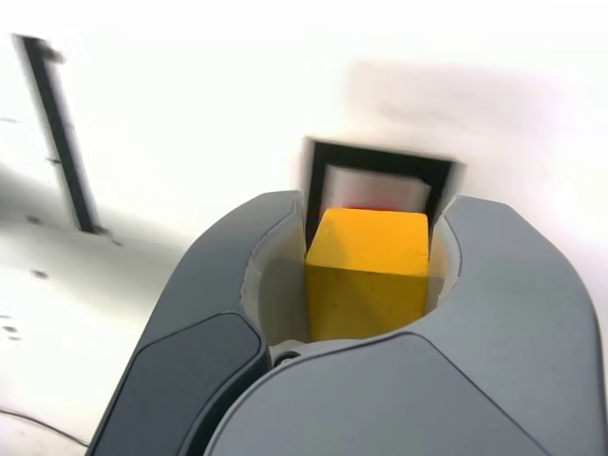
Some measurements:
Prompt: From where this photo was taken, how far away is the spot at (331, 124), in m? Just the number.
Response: 0.232

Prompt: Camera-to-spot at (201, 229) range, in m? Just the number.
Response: 0.293

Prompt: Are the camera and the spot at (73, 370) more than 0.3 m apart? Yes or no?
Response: yes

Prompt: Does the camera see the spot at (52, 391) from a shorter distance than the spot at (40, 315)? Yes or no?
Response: no

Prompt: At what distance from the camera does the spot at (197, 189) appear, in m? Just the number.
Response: 0.273

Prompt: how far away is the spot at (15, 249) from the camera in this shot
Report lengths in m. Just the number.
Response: 0.339

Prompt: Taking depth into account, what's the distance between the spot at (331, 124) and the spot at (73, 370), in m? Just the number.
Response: 0.428

